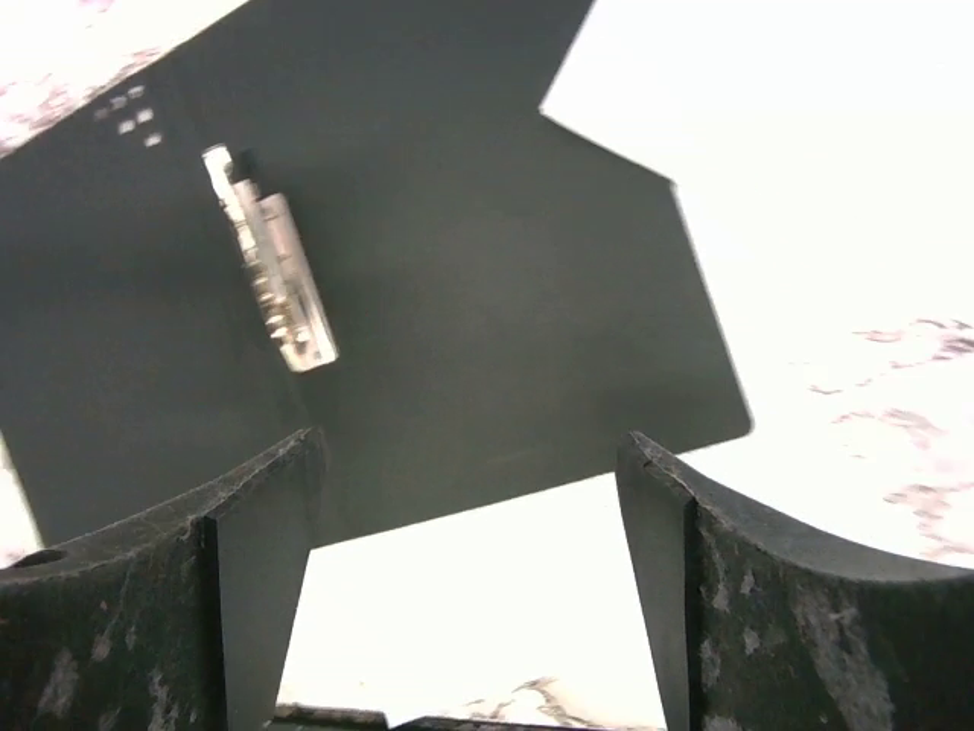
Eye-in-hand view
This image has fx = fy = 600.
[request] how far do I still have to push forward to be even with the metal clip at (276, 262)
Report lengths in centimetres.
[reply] 18.7 centimetres in the pointing direction.
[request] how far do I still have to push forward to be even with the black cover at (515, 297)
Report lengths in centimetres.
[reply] 14.6 centimetres in the pointing direction.
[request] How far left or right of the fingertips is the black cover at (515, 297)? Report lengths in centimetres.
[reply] Best guess: 1.9 centimetres right.
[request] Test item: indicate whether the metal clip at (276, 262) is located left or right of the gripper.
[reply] Should be left.
